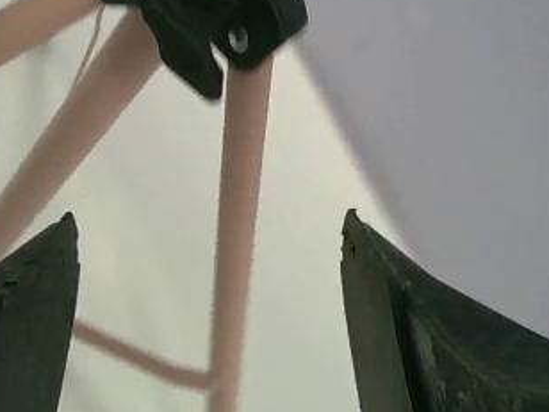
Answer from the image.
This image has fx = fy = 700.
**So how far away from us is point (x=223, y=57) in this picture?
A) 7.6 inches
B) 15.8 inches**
A)

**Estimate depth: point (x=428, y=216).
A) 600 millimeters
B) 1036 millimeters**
A)

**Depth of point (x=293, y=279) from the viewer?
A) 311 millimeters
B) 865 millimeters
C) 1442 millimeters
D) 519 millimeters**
D)

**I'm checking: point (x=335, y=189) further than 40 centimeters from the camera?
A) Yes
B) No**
A)

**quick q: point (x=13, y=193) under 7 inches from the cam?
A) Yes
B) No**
B)

